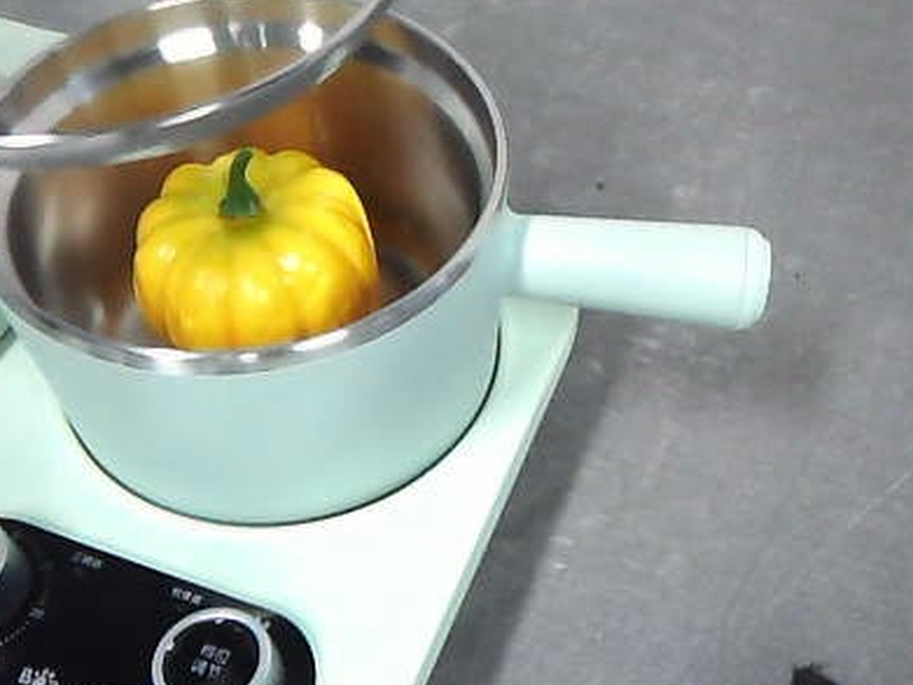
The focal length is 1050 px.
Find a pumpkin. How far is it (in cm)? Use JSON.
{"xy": [255, 248], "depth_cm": 33.6}
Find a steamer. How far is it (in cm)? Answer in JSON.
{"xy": [286, 424], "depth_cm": 29.3}
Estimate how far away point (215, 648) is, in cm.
29.5
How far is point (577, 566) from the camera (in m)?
0.394
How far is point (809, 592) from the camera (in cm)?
39.0
